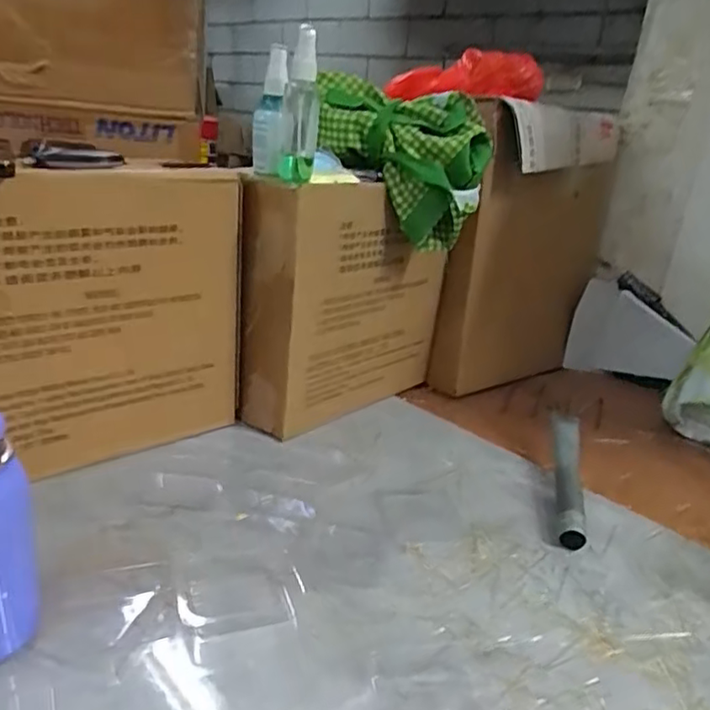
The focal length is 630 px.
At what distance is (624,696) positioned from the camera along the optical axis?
16.39 inches

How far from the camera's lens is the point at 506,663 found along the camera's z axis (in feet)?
1.429

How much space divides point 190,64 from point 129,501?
52.0 centimetres

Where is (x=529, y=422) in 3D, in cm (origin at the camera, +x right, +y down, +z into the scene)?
(22.9, 8.9, 82.5)

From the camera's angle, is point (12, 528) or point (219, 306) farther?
point (219, 306)

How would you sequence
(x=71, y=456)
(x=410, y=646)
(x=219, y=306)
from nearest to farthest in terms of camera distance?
(x=410, y=646), (x=71, y=456), (x=219, y=306)

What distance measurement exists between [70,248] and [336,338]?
29.1cm

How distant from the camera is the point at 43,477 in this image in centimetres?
59.2

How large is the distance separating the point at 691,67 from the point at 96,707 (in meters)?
1.018

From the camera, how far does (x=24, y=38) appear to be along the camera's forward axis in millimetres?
754

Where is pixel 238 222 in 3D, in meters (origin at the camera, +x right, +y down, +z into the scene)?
(-0.121, -0.137, 0.653)

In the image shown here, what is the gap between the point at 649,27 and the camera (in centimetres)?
92.4

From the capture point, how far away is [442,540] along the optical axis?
1.838 ft

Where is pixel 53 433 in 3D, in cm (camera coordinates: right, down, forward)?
(-28.0, 7.3, 58.6)

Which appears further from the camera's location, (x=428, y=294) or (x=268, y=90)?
(x=428, y=294)

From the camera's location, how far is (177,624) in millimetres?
431

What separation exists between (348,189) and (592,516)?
0.404m

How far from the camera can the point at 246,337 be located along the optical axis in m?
0.708

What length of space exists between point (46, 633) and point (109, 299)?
291mm

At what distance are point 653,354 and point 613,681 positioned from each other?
0.647 metres

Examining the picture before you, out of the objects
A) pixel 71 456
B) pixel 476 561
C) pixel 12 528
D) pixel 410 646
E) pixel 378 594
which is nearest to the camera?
pixel 12 528

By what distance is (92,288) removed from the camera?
570 mm

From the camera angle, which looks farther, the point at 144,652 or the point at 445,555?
the point at 445,555
